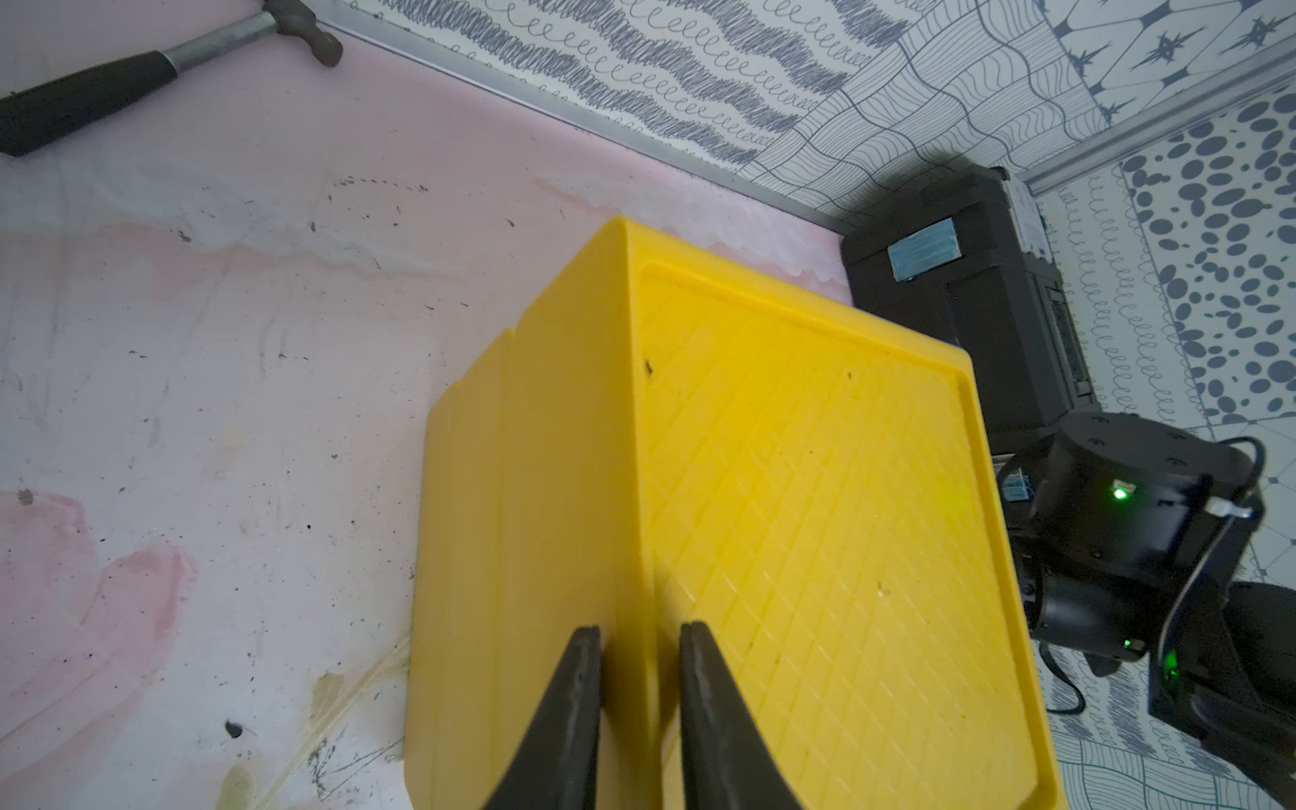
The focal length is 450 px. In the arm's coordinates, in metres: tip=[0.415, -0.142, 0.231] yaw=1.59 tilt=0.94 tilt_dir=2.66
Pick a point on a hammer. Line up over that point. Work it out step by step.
Hammer: at (115, 88)
Going straight down, the gripper lands at: (641, 654)
Gap right in the image ≈ -0.185 m
Gap up in the image ≈ 0.228 m
Image right, in the arm's axes = (cos(yaw), sin(yaw)) = (cos(1.59), sin(1.59)) = (-0.019, 1.000)
Image up, in the arm's axes = (-sin(yaw), cos(yaw)) = (-1.000, -0.019)
Move = gap right × image right + gap up × image up = -0.185 × (-0.019, 1.000) + 0.228 × (-1.000, -0.019) = (-0.224, -0.189) m
Goal = tip + move = (0.415, -0.142) + (-0.224, -0.189) = (0.191, -0.331) m
Distance to move = √((-0.224)² + (-0.189)²) = 0.293 m
Lined up before the move (within 0.02 m)? 0.293 ≥ 0.02, so no
